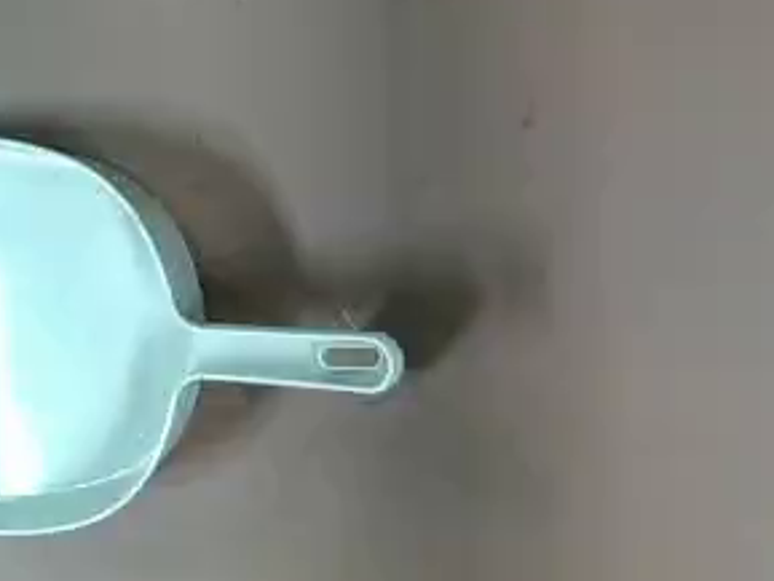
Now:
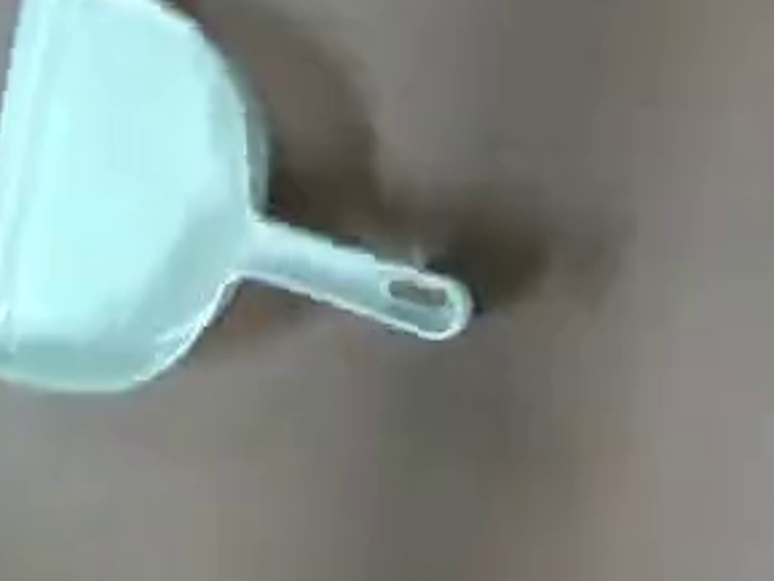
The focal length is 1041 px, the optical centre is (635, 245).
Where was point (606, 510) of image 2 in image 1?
[596, 515]
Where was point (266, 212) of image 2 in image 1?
[199, 317]
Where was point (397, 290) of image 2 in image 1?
[332, 358]
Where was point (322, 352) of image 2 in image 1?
[291, 434]
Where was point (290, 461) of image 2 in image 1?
[289, 545]
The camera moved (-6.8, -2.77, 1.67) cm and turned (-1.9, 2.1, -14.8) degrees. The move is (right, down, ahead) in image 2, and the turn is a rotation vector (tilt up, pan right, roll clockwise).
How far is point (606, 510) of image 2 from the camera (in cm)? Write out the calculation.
In image 1: (596, 515)
Lens distortion: small
With the camera's turn undone = (596, 515) rotated by (1.9, -2.1, 14.8) degrees = (496, 456)
Parallax in x = 496 - 606 = -110 px
Pixels from centre = 496 - 635 = -139 px
Depth = (focal length × move right - pixels from centre × move ahead) / parallax = (1041 × (-6.8) - (-139) × 1.67) / (-110) = (-7078.8 - (-232.13)) / (-110) = -6846.67 / (-110) = 62.2 cm
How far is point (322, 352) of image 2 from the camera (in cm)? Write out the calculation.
In image 1: (291, 434)
Lens distortion: small
With the camera's turn undone = (291, 434) rotated by (1.9, -2.1, 14.8) degrees = (217, 302)
Parallax in x = 217 - 322 = -105 px
Pixels from centre = 217 - 635 = -418 px
Depth = (focal length × move right - pixels from centre × move ahead) / parallax = (1041 × (-6.8) - (-418) × 1.67) / (-105) = (-7078.8 - (-698.06)) / (-105) = -6380.74 / (-105) = 60.8 cm
